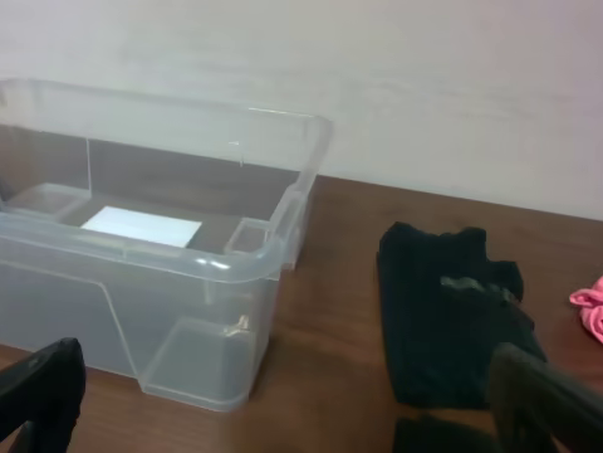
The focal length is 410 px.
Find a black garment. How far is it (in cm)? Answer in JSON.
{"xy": [452, 293], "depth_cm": 33.5}
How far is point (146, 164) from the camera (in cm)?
48.2
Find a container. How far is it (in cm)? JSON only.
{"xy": [25, 156], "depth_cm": 47.8}
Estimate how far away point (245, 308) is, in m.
0.213
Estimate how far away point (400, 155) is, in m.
0.591
